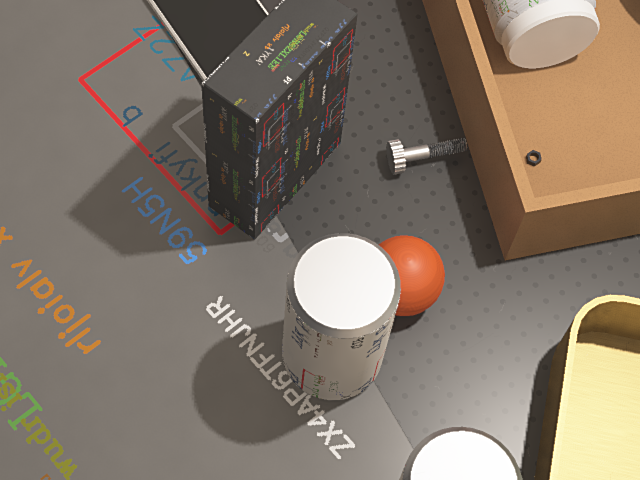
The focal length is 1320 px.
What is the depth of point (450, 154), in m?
0.94
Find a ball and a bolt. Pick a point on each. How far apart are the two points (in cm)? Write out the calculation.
Ball: at (415, 273), depth ≈ 84.2 cm
Bolt: at (419, 152), depth ≈ 91.9 cm
Offset in the image plane ≈ 8.3 cm
Depth offset = 91.9 - 84.2 = 7.7 cm
Distance = √(offset in the image plane² + depth offset²) = √(8.3² + 7.7²) = 11.3 cm
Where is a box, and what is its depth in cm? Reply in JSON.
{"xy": [276, 109], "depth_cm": 77.3}
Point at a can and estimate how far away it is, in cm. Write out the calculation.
Location: (338, 315)
Edges: (285, 312), (393, 320)
Apparent span = √((393 - 285)² + (320 - 312)²) = 108 px
Physical span ≈ 6.4 cm
Distance from the camera = focal length × physical span / apparent span = 1320 × 6.4 / 108 = 78.2 cm
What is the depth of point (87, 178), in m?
0.92
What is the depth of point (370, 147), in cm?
93.7
